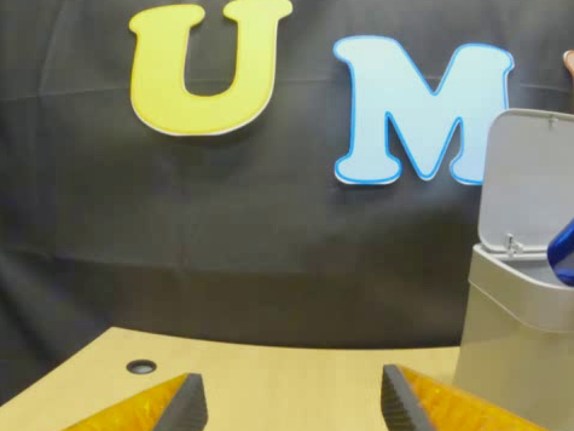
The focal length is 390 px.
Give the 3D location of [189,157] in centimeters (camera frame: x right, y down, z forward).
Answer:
(-17.8, -11.8, 67.8)

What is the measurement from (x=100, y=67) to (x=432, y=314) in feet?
2.81

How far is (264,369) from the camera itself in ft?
2.10

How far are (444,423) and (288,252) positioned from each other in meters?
0.59

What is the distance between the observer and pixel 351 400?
1.800ft

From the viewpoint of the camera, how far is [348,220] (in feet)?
2.18

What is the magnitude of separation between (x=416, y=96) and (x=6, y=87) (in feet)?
3.00

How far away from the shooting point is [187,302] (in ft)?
2.33

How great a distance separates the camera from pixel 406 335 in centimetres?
67.7

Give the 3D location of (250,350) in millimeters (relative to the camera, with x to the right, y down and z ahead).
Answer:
(-70, 298, 707)

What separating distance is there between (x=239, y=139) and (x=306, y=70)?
18.5cm

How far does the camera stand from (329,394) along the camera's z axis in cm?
56.8

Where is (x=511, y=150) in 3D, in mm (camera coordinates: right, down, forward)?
(282, -90, 420)

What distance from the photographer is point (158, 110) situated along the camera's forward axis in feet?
2.19

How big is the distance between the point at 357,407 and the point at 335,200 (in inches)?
15.50

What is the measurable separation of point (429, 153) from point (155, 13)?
619 millimetres

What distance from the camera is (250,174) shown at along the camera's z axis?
671 millimetres

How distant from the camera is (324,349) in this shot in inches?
27.55
